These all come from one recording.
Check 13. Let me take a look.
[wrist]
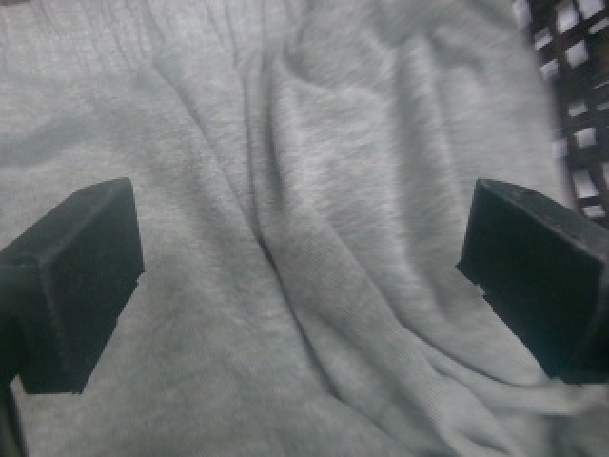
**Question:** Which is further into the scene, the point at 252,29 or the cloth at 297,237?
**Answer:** The point at 252,29.

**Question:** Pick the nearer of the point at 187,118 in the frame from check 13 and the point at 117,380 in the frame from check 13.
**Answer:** The point at 117,380 in the frame from check 13.

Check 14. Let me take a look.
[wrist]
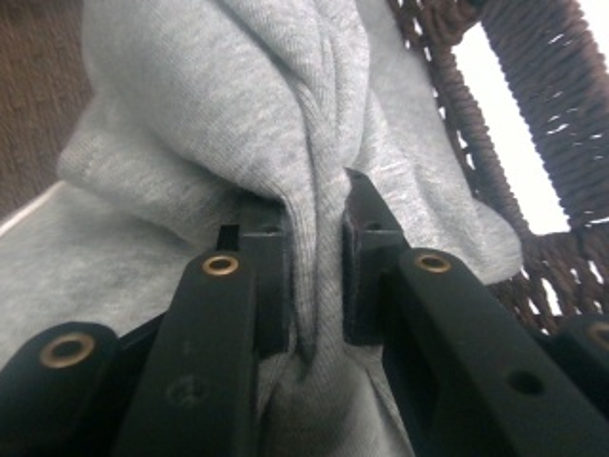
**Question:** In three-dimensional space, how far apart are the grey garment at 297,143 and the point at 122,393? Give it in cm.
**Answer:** Around 6.4 cm.

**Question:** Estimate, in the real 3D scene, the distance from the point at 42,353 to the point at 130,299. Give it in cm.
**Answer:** Around 6.9 cm.

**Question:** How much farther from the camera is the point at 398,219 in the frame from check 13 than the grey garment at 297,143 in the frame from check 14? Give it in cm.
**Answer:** 3.3 cm.

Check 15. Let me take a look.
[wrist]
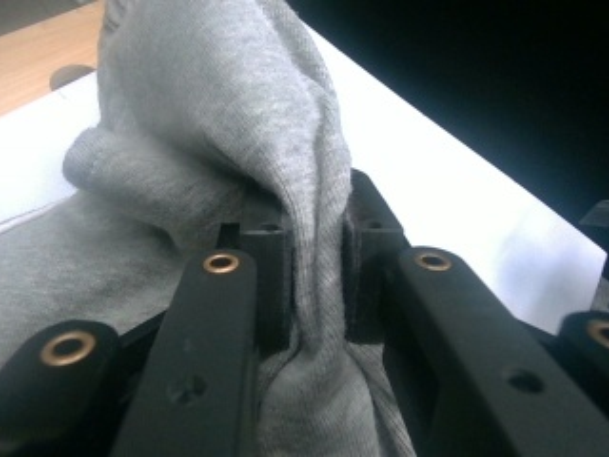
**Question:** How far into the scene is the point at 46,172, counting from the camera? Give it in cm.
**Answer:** Around 30.3 cm.

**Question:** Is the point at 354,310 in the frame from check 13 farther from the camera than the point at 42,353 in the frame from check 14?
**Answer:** Yes.

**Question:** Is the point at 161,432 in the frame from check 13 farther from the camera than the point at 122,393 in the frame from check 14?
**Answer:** Yes.

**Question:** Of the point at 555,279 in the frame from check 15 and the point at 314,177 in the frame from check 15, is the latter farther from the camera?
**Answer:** No.

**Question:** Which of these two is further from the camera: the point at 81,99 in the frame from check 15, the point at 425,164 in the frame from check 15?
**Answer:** The point at 425,164 in the frame from check 15.

